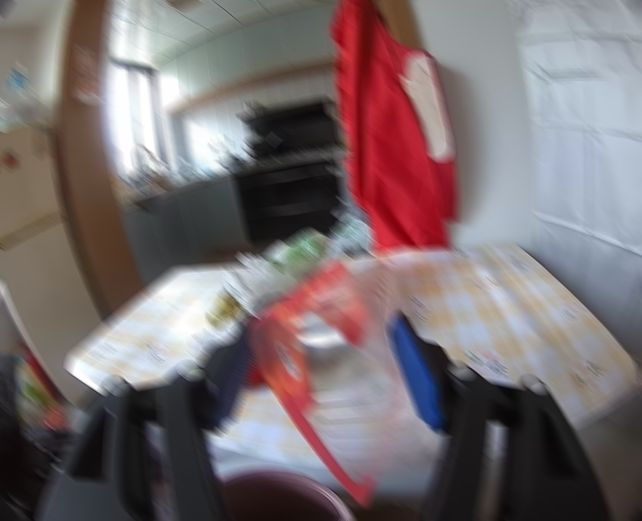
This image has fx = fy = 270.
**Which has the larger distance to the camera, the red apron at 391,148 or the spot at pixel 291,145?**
the spot at pixel 291,145

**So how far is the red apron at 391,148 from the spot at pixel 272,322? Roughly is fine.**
0.6 meters

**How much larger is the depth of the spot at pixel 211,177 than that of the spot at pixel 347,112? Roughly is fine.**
1.5 meters

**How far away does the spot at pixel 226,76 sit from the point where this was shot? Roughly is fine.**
2.0 meters

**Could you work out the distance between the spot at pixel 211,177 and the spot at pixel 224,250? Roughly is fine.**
0.7 meters

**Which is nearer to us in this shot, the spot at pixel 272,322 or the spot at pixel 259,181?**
the spot at pixel 272,322

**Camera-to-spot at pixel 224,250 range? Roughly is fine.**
2.5 meters

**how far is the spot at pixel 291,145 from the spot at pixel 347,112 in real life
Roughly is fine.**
1.8 meters

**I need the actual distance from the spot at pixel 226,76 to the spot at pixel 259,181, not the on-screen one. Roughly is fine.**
1.2 meters

